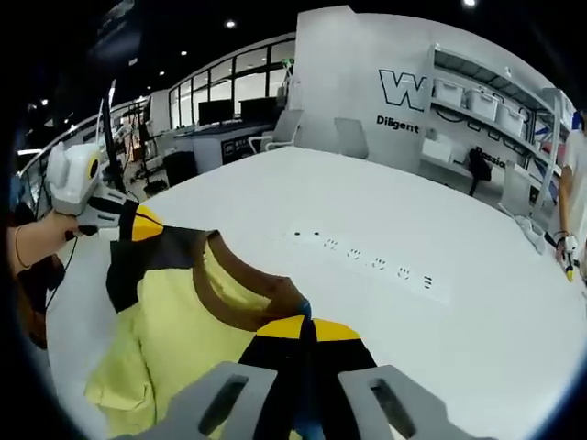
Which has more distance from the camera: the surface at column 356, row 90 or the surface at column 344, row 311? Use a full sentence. Between the surface at column 344, row 311 and the surface at column 356, row 90, the one lying at greater depth is the surface at column 356, row 90.
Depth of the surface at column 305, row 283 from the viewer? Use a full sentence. From where the picture was taken, the surface at column 305, row 283 is about 0.25 m away.
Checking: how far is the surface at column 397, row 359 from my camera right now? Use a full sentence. In camera coordinates, the surface at column 397, row 359 has a depth of 0.15 m.
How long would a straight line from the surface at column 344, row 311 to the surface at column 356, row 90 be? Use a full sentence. The straight-line distance between the surface at column 344, row 311 and the surface at column 356, row 90 is 2.50 m.
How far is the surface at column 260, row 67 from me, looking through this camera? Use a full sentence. The z-distance from the camera to the surface at column 260, row 67 is 2.60 m.
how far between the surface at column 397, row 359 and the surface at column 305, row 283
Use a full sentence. The real-world distance between the surface at column 397, row 359 and the surface at column 305, row 283 is approximately 0.15 m.
